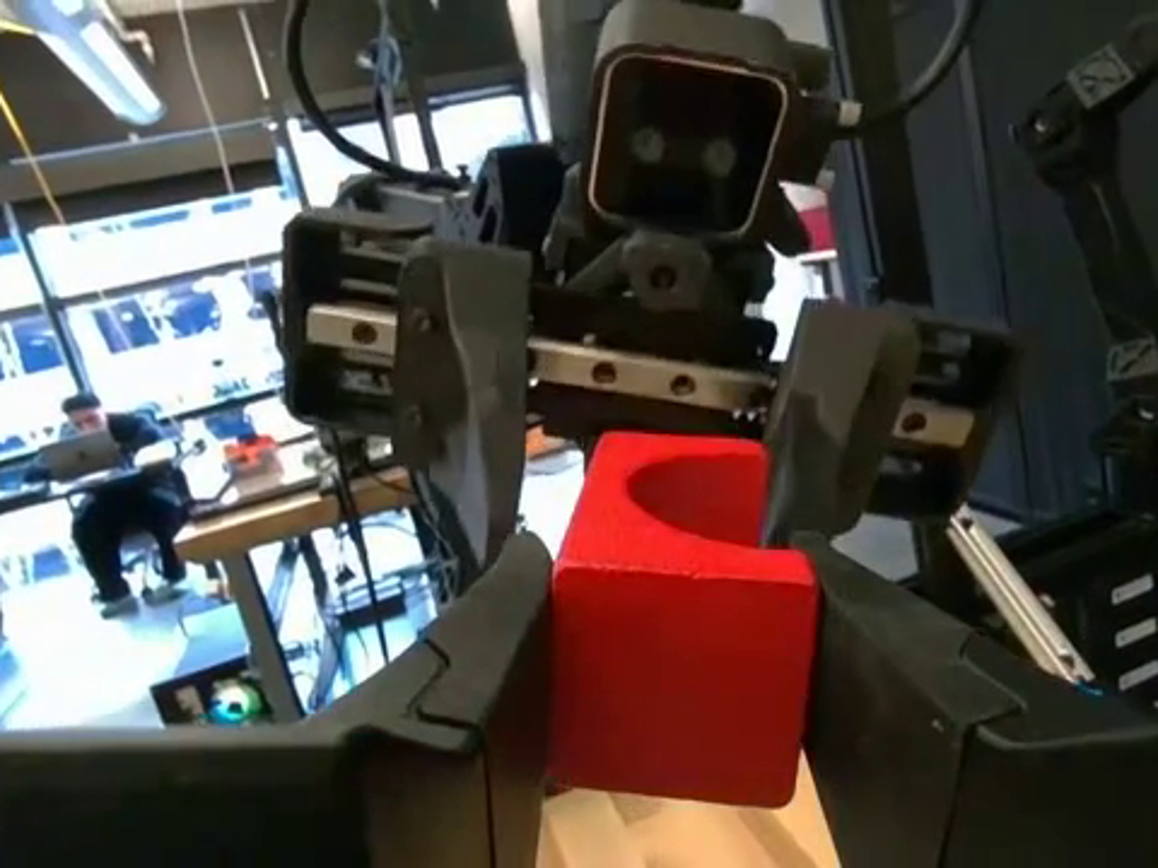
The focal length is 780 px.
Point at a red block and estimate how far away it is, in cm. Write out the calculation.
Location: (683, 603)
Edge pixels: (553, 603), (815, 629)
Size in the image = √((815 − 553)² + (629 − 603)²) = 263 px
Physical size ≈ 2.9 cm
Distance = focal length × physical size / size in the image = 780 × 2.9 / 263 = 8.6 cm
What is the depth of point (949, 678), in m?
0.066
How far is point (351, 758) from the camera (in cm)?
3.6
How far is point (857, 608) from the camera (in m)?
0.081
